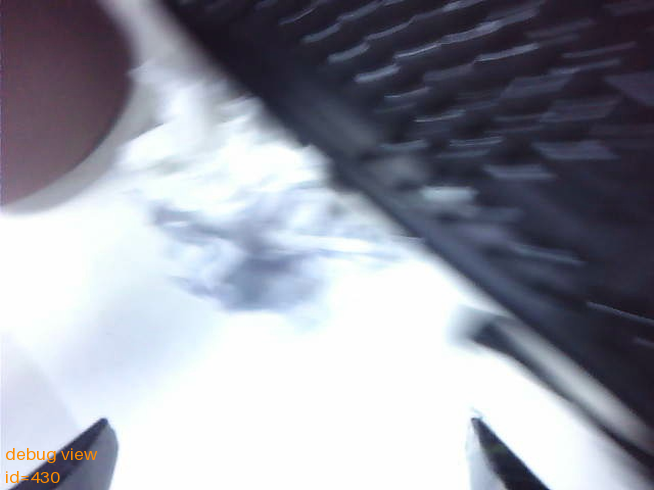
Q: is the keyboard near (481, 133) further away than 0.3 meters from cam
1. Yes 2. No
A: 2
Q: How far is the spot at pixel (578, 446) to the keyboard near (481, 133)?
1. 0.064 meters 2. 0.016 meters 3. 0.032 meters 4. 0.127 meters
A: 4
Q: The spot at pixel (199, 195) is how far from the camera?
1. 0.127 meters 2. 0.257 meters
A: 2
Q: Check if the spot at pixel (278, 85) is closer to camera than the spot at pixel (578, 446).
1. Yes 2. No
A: 2
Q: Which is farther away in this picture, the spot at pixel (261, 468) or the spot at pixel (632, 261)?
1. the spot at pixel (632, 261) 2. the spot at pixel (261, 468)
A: 2
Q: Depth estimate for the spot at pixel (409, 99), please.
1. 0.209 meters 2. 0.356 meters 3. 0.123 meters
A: 1
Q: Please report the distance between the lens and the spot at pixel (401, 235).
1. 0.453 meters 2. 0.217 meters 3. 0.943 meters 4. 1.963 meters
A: 2
